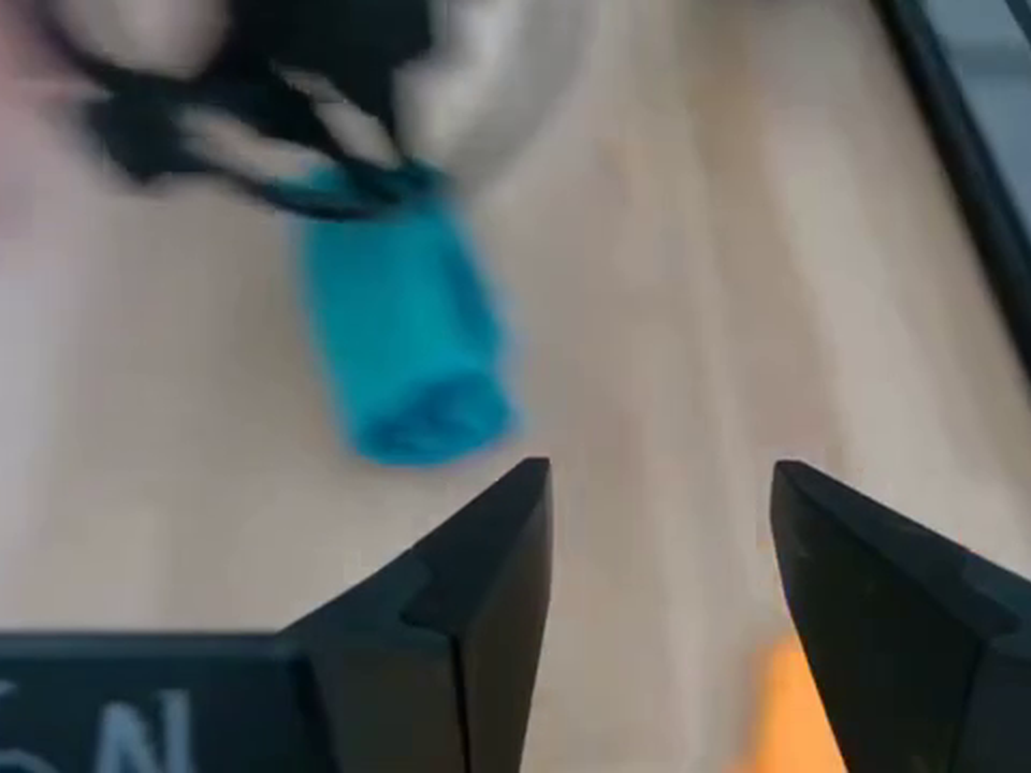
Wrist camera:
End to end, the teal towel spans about 108 millimeters.
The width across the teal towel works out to 73 millimeters.
